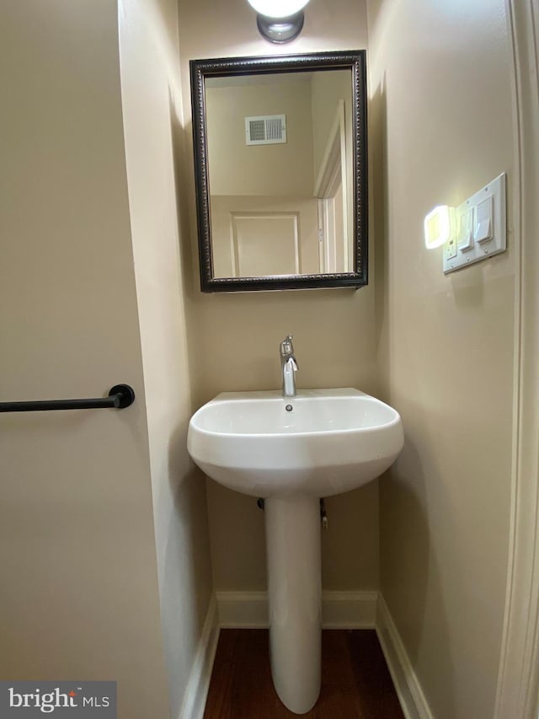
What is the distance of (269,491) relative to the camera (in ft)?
2.37

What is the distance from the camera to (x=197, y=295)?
1135mm

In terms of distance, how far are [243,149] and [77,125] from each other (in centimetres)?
56

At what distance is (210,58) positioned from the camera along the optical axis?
1.04 m

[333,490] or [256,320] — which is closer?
[333,490]

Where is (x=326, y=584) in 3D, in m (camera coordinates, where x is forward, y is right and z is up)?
(1.19, 0.22, -0.85)

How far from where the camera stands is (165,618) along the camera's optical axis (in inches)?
29.3

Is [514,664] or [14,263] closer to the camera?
[514,664]

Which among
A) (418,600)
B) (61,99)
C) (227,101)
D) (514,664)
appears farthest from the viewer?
(227,101)

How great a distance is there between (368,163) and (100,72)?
77 centimetres

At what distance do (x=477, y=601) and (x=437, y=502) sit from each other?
0.19 meters

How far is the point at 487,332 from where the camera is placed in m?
0.54

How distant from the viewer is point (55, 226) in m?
0.68

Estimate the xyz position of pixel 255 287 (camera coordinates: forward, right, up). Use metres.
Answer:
(1.06, -0.05, 0.24)

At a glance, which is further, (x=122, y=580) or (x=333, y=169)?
(x=333, y=169)

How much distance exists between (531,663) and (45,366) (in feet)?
3.34

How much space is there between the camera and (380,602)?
1153 millimetres

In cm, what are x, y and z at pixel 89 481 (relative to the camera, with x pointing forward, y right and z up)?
(73, -42, -28)

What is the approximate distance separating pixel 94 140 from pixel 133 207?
0.15m

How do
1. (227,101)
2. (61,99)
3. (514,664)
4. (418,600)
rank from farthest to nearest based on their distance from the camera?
1. (227,101)
2. (418,600)
3. (61,99)
4. (514,664)

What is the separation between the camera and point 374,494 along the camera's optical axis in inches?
46.0

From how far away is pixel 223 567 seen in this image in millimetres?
1207

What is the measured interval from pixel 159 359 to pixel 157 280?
0.21 meters
